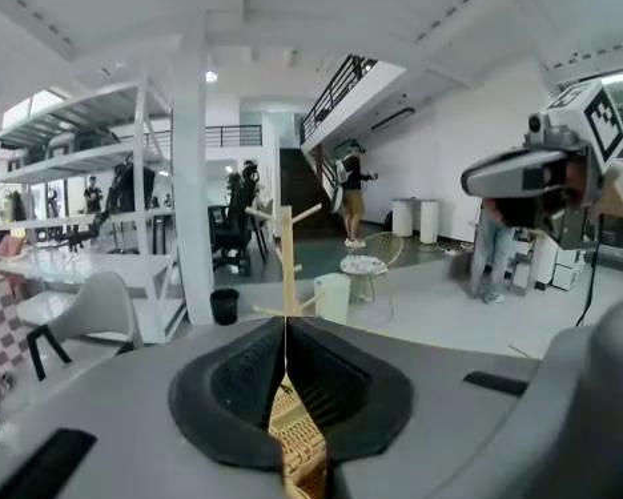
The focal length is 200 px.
Of the spot at (385, 156) and the spot at (196, 189), the one with the larger depth is the spot at (385, 156).
The range from the camera to the spot at (368, 64) is 2.81 metres.
The spot at (184, 254) lies at roughly 1.44 metres from the camera.
Of the spot at (373, 140) and the spot at (185, 256), the camera is closer to the spot at (185, 256).
